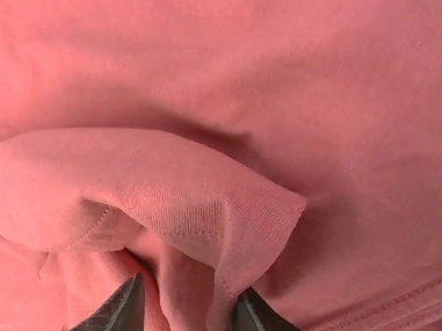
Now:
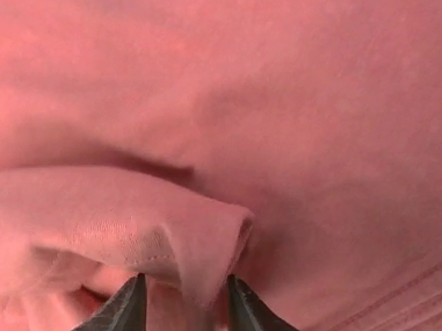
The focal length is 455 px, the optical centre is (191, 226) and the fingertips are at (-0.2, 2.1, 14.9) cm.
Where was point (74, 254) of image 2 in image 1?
[123, 214]
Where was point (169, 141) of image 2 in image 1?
[227, 106]
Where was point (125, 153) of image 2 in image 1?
[180, 118]
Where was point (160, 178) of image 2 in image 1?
[216, 149]
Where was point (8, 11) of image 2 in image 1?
out of view
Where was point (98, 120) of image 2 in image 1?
[153, 82]
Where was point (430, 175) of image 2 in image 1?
out of view
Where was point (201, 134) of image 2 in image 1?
[261, 100]
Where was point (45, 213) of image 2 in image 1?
[97, 171]
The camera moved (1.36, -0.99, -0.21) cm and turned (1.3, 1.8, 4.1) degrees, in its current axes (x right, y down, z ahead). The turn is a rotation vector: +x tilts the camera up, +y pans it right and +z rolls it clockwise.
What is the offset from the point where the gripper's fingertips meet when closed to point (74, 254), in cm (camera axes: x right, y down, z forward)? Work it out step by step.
Match in image 1: (123, 214)
Lens distortion: small
With the camera's turn undone = (123, 214) rotated by (-1.3, -1.8, -4.1) degrees = (108, 230)
Shift in x = 108 - 74 = 34 px
Pixels from centre = 108 - 191 = -83 px
Depth = (focal length · move right - pixels from centre · move ahead) / shift = (455 · 1.36 - (-83) · (-0.21)) / 34 = (618.8 - 17.43) / 34 = 601.37 / 34 = 17.7 cm
Right of the camera = (x - centre x) · depth / focal length = (74 - 191) · 17.7 / 455 = -4.6 cm
Down from the camera = (y - centre y) · depth / focal length = (254 - 226) · 17.7 / 455 = 1.1 cm
Offset = (right, down, depth) - fingertips = (-4.6, 1.1, 17.7) - (-0.2, 2.1, 14.9) = (-4.4, -1.0, 2.8) cm
Between the fingers? no
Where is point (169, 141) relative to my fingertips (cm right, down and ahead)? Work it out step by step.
Match in image 1: (227, 106)
Lens distortion: small
With the camera's turn undone = (227, 106) rotated by (-1.3, -1.8, -4.1) degrees = (204, 115)
Shift in x = 204 - 169 = 35 px
Pixels from centre = 204 - 191 = 13 px
Depth = (focal length · move right - pixels from centre · move ahead) / shift = (455 · 1.36 - 13 · (-0.21)) / 35 = (618.8 - (-2.73)) / 35 = 621.53 / 35 = 17.8 cm
Right of the camera = (x - centre x) · depth / focal length = (169 - 191) · 17.8 / 455 = -0.9 cm
Down from the camera = (y - centre y) · depth / focal length = (141 - 226) · 17.8 / 455 = -3.3 cm
Offset = (right, down, depth) - fingertips = (-0.9, -3.3, 17.8) - (-0.2, 2.1, 14.9) = (-0.7, -5.4, 2.9) cm
Between the fingers? no
